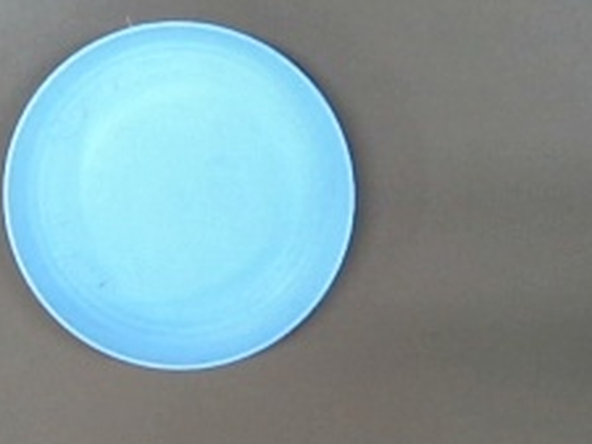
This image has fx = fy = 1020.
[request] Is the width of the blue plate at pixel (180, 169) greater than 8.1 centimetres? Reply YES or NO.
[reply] YES
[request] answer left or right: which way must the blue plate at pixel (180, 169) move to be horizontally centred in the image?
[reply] right
